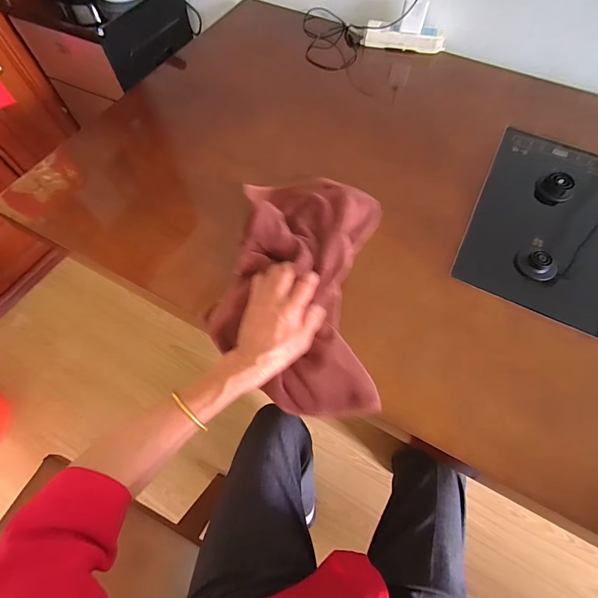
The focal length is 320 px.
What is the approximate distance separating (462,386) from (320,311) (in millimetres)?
198

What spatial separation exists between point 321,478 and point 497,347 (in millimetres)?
756

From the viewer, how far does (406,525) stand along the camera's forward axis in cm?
52.7

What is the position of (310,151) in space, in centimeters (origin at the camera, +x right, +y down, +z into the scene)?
(2.1, -26.5, 58.1)

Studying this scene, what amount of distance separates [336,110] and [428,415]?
56.4 centimetres

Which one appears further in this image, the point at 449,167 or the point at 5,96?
the point at 5,96

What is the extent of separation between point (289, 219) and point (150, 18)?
0.86 m

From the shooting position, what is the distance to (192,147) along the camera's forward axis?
57.4 centimetres

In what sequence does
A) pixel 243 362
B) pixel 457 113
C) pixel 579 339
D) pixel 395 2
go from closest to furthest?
pixel 243 362 → pixel 579 339 → pixel 395 2 → pixel 457 113

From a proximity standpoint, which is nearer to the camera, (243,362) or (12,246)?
(243,362)

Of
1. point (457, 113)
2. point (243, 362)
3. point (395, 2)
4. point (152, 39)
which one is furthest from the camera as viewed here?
point (152, 39)

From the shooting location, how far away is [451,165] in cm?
50.8

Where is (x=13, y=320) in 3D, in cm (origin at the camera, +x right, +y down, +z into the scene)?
(-111.2, 8.2, 125.6)

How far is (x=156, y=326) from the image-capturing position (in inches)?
45.45

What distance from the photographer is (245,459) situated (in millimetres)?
570

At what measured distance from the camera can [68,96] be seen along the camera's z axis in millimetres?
1051

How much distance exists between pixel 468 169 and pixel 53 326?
1514 millimetres

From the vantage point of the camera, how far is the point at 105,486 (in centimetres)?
27.7

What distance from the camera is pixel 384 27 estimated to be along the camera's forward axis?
70.3 centimetres

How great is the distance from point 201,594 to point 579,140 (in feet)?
3.83

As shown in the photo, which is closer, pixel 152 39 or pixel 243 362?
pixel 243 362

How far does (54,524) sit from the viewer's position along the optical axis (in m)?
0.25

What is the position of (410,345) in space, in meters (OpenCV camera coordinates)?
(0.148, 0.062, 0.428)
